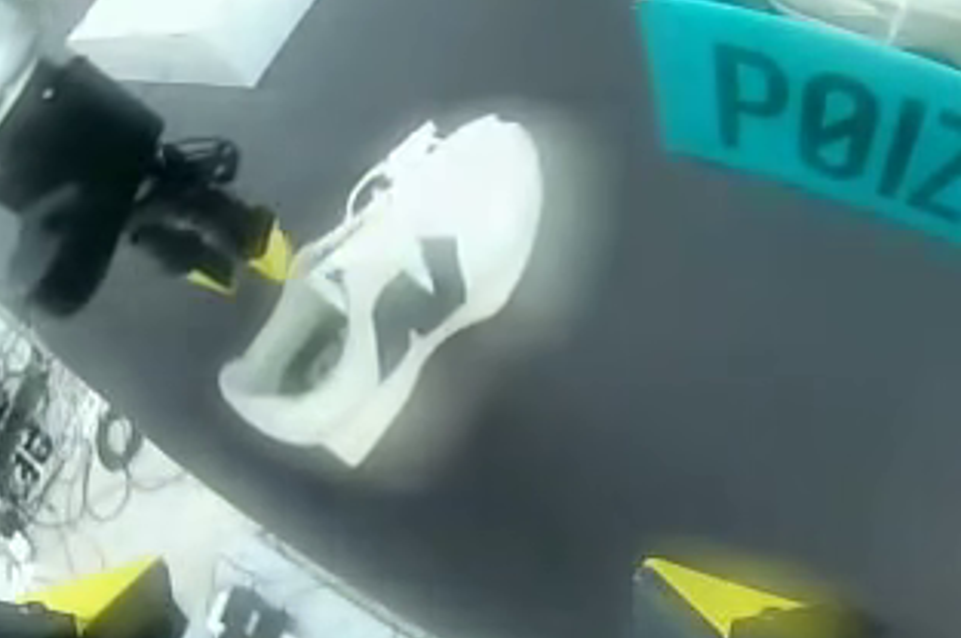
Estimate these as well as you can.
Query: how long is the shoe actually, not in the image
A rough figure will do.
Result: roughly 290 mm
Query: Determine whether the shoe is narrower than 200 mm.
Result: yes
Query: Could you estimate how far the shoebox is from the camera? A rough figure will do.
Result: roughly 302 mm
